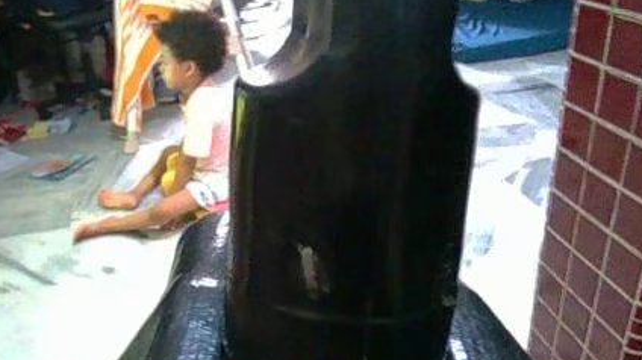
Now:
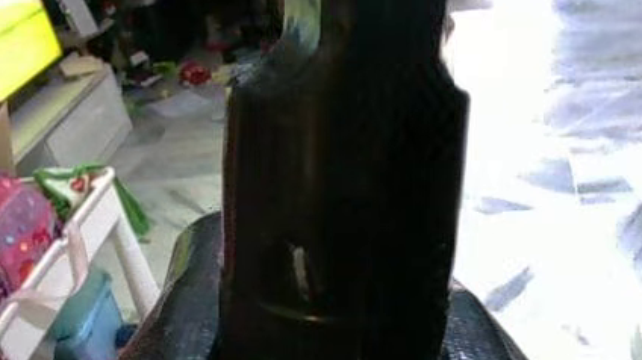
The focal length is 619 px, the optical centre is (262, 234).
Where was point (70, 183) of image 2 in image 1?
out of view
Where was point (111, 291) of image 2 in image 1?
out of view
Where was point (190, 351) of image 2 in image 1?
on the gripper
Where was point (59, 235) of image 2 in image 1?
out of view
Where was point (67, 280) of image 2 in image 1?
out of view
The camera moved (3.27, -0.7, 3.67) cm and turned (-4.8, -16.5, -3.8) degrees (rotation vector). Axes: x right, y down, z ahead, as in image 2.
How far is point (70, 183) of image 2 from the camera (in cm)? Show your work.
Same point in image 1: out of view, so can't triangulate
Estimated depth ≈ 109.2 cm
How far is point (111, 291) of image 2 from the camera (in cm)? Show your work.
Same point in image 1: out of view, so can't triangulate
Estimated depth ≈ 126.3 cm
